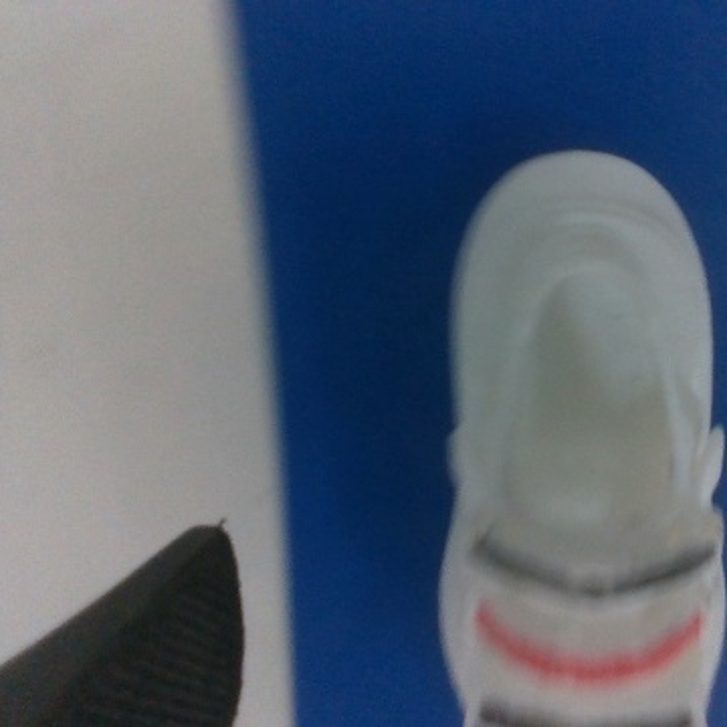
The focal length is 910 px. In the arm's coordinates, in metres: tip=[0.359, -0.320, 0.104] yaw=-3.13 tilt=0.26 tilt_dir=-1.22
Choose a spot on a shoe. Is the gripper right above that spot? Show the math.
Shoe: at (588, 384)
Going straight down, the gripper lands at: (539, 486)
Error right in the image: about 0.010 m
Error up in the image: about 0.018 m
Image right, in the arm's axes = (cos(yaw), sin(yaw)) = (cos(-3.13), sin(-3.13)) = (-1.000, -0.012)
Image up, in the arm's axes = (-sin(yaw), cos(yaw)) = (0.012, -1.000)
Move = error right * image right + error up * image up = 0.010 * (-1.000, -0.012) + 0.018 * (0.012, -1.000) = (-0.010, -0.018) m
Target = tip + move = (0.359, -0.320) + (-0.010, -0.018) = (0.349, -0.338) m
Distance to move = sqrt((-0.010)^2 + (-0.018)^2) = 0.021 m
Lined up (within 0.02 m)? 0.021 >= 0.02, so no
